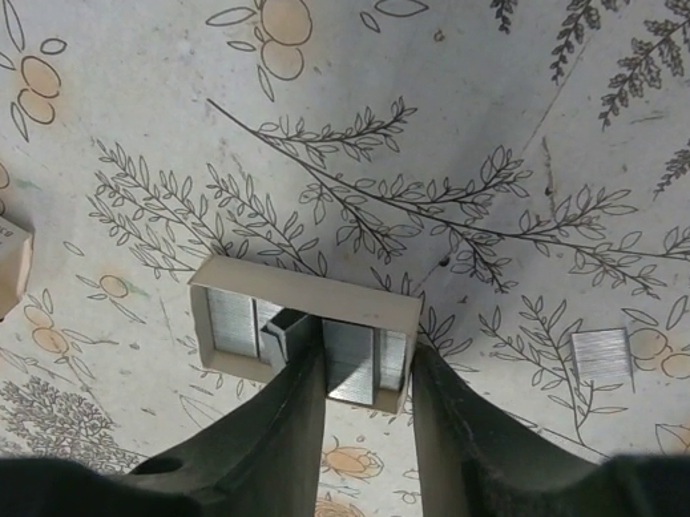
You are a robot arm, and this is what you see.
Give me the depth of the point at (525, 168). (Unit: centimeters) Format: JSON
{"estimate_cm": 11.4}
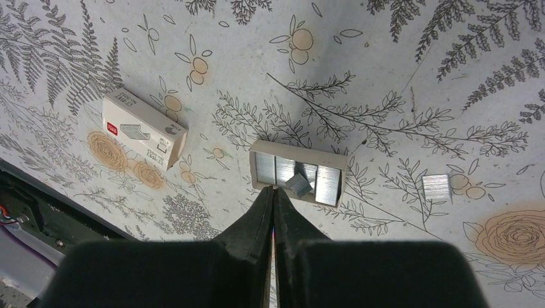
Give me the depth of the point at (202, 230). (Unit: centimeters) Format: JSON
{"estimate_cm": 24.8}
